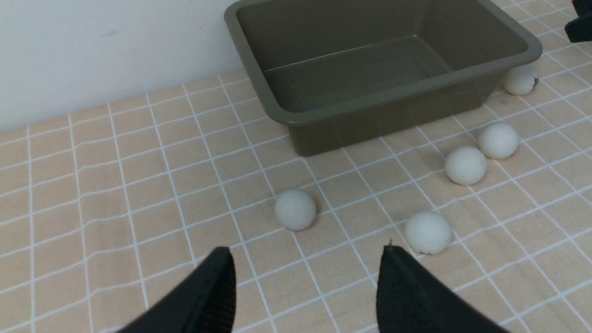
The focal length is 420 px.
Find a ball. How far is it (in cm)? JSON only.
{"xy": [294, 202], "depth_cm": 38.7}
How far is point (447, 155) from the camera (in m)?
0.436
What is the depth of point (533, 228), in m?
0.406
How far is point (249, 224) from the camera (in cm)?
41.6
